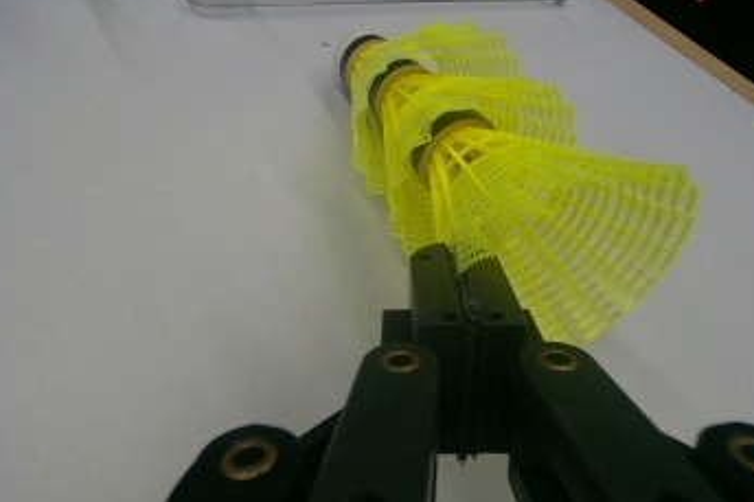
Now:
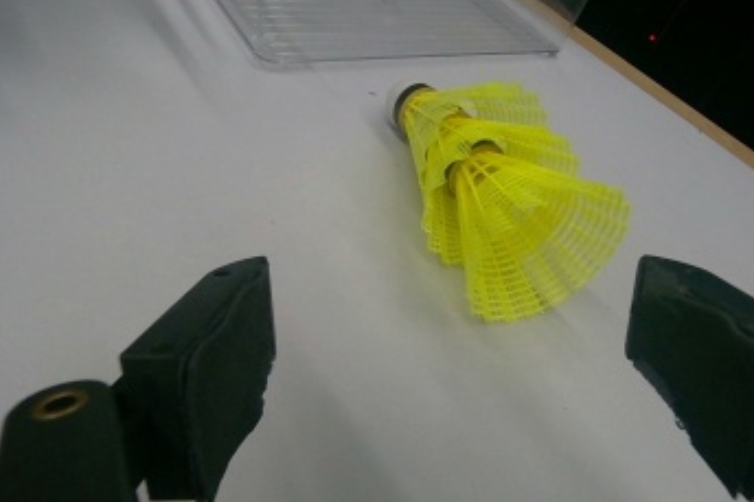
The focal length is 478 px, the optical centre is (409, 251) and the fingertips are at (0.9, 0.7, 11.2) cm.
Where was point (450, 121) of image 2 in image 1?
[403, 83]
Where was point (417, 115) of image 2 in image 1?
[361, 76]
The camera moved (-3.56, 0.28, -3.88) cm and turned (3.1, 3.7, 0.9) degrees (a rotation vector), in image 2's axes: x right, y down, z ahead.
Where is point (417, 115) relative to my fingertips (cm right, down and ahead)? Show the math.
Match in image 1: (361, 76)
Lens distortion: small
Corrected for the turn = (361, 76) rotated by (-3.1, -3.7, -0.9) degrees = (328, 104)
Disparity in x = 328 - 417 = -89 px
Pixels from centre = 328 - 409 = -81 px
Depth = (focal length · move right - pixels from centre · move ahead) / disparity = (478 · (-3.56) - (-81) · (-3.88)) / (-89) = (-1701.68 - 314.28) / (-89) = -2015.96 / (-89) = 22.7 cm
Right of the camera = (x - centre x) · depth / focal length = (417 - 409) · 22.7 / 478 = 0.4 cm
Down from the camera = (y - centre y) · depth / focal length = (115 - 251) · 22.7 / 478 = -6.5 cm
Offset = (right, down, depth) - fingertips = (0.4, -6.5, 22.7) - (0.9, 0.7, 11.2) = (-0.5, -7.2, 11.5) cm
If I closed now, would that point be between the fingertips? no
